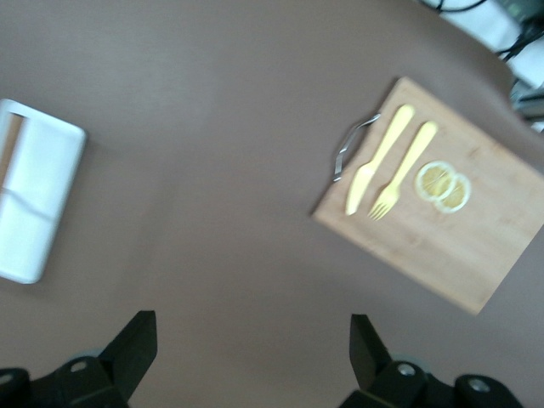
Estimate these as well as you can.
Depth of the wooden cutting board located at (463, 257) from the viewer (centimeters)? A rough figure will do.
around 53 cm
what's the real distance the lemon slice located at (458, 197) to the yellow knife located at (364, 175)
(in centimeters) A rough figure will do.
around 16 cm
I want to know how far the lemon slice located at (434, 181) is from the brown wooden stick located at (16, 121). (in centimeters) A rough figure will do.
around 55 cm
